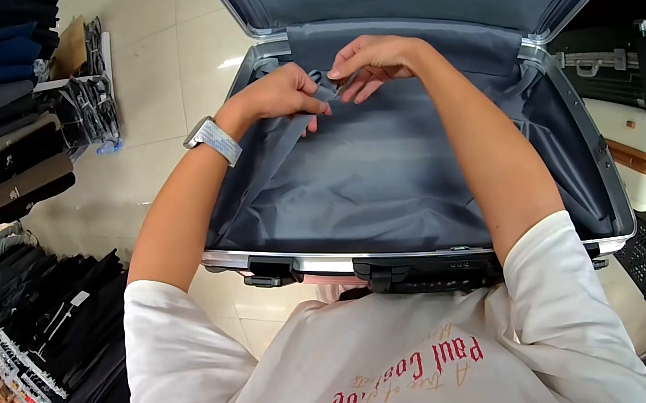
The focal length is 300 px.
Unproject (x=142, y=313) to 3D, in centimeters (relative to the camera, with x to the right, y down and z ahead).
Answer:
(-16.5, 10.3, 22.0)

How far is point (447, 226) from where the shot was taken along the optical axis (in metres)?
0.439

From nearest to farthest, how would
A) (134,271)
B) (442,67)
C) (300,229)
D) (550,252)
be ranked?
(550,252)
(134,271)
(442,67)
(300,229)

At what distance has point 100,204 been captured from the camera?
150.2 centimetres

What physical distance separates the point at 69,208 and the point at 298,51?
7.313ft

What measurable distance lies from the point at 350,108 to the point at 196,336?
497 millimetres

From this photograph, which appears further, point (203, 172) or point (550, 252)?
point (203, 172)

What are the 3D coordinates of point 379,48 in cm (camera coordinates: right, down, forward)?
(6.9, -19.0, 32.8)

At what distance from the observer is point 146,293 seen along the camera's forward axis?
0.766 feet

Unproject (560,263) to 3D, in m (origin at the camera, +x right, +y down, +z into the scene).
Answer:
(0.184, 0.050, 0.171)

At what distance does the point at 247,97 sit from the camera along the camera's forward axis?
310mm

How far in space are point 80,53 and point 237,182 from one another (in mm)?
1282

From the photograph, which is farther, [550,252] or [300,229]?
[300,229]

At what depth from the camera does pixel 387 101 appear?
0.573 m

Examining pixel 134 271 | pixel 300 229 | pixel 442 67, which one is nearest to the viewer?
pixel 134 271

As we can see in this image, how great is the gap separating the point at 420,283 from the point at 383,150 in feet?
0.914

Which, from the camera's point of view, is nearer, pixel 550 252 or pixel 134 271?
pixel 550 252

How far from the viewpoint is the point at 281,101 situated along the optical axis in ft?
1.080

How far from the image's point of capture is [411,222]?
44.1 centimetres

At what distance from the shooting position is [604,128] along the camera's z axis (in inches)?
30.41

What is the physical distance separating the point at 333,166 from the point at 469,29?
37.7 cm

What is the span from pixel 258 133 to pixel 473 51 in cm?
45.3

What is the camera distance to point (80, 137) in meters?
1.056
